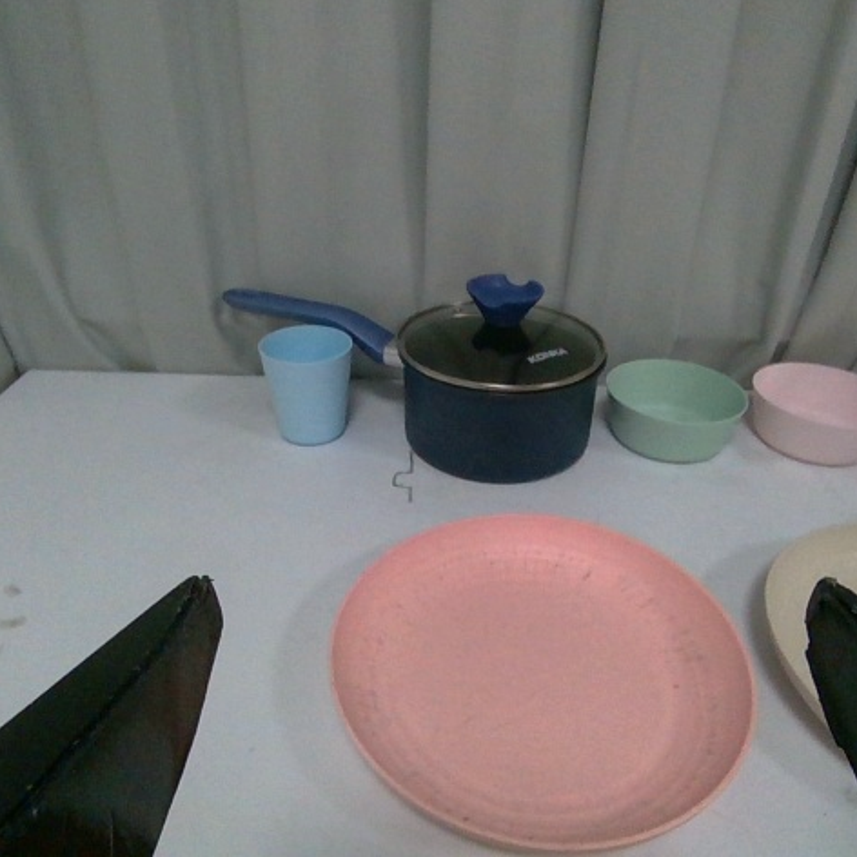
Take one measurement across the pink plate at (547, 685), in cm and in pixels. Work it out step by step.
Physical span: about 22.1 cm
Edges: (334, 683), (752, 683)
Span in pixels = 752 - 334 = 418 px
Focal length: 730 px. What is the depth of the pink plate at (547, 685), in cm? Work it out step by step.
Depth = focal length * physical span / span in pixels = 730 * 22.1 / 418 = 38.6 cm
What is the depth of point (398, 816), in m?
0.348
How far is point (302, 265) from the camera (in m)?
0.635
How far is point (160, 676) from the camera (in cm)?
8.3
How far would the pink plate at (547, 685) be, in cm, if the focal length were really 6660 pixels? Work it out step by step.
Depth = focal length * physical span / span in pixels = 6660 * 22.1 / 418 = 352.1 cm
